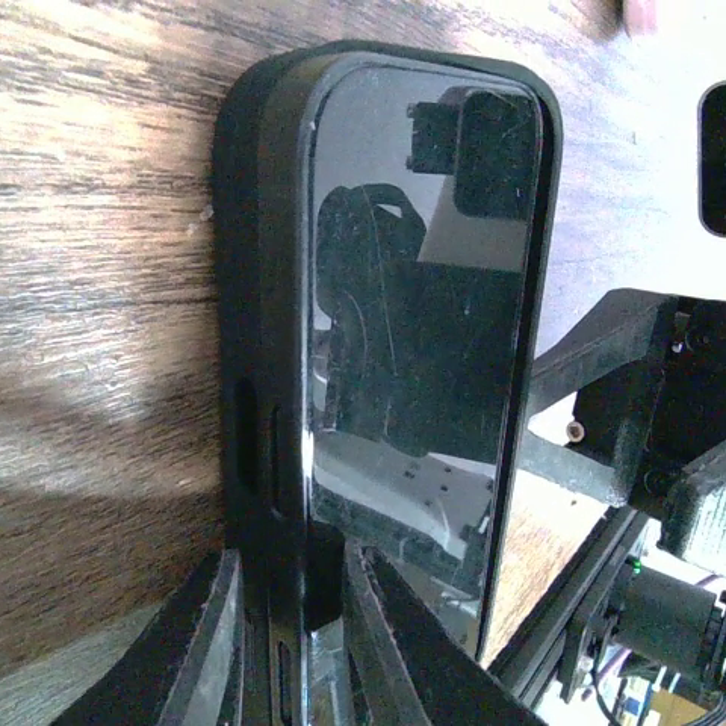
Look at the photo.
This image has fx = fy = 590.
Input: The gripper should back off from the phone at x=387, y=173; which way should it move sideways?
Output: Left.
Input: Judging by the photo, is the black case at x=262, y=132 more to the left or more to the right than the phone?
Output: Left.
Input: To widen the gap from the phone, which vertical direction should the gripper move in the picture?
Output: Down.
